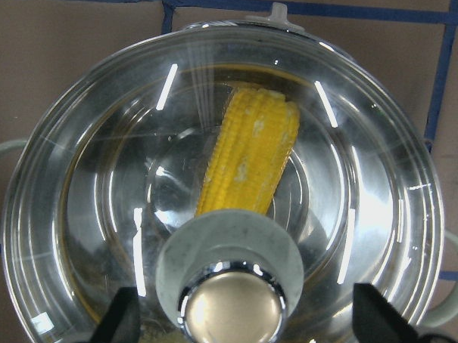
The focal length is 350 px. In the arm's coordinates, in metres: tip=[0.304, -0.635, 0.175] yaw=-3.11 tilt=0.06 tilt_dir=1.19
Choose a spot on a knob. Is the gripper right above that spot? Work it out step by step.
Knob: at (231, 306)
Where the gripper would land: (244, 294)
Offset right in the image ≈ -0.006 m
Offset up in the image ≈ 0.006 m (measured in the arm's xy plane; from this camera angle, the point appears below the landing spot)
Image right, in the arm's axes = (cos(yaw), sin(yaw)) = (cos(-3.11), sin(-3.11)) = (-1.000, -0.032)
Image up, in the arm's axes = (-sin(yaw), cos(yaw)) = (0.032, -1.000)
Move = offset right * image right + offset up * image up = -0.006 * (-1.000, -0.032) + 0.006 * (0.032, -1.000) = (0.006, -0.006) m
Goal = tip + move = (0.304, -0.635) + (0.006, -0.006) = (0.310, -0.641) m
Length of the move = sqrt(0.006^2 + (-0.006)^2) = 0.008 m
Lined up (within 0.02 m)? 0.008 < 0.02, so yes
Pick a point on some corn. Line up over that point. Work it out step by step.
Corn: at (249, 158)
Where the gripper would land: (244, 294)
Offset right in the image ≈ 0.008 m
Offset up in the image ≈ 0.053 m
Image right, in the arm's axes = (cos(yaw), sin(yaw)) = (cos(-3.11), sin(-3.11)) = (-1.000, -0.032)
Image up, in the arm's axes = (-sin(yaw), cos(yaw)) = (0.032, -1.000)
Move = offset right * image right + offset up * image up = 0.008 * (-1.000, -0.032) + 0.053 * (0.032, -1.000) = (-0.006, -0.053) m
Goal = tip + move = (0.304, -0.635) + (-0.006, -0.053) = (0.298, -0.688) m
Length of the move = sqrt((-0.006)^2 + (-0.053)^2) = 0.053 m
Lined up already (within 0.02 m)? 0.053 >= 0.02, so no
